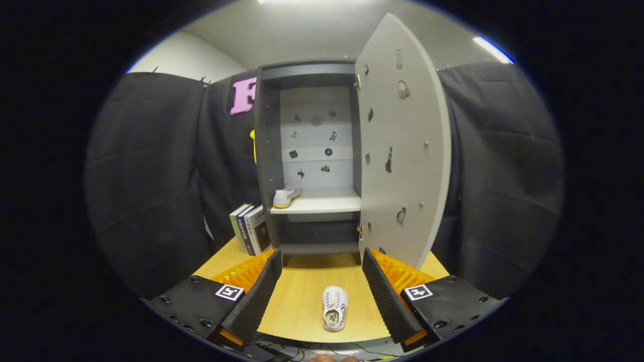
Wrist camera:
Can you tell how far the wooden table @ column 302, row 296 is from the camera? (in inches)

Around 17.9 in.

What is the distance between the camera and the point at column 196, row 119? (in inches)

Its depth is about 31.7 in.

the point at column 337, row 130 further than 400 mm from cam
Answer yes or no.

Yes

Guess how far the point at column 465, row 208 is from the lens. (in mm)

I'd estimate 772 mm.

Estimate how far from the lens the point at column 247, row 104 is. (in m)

0.832 m, roughly.

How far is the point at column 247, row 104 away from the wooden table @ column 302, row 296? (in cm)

Close to 118.6 cm.

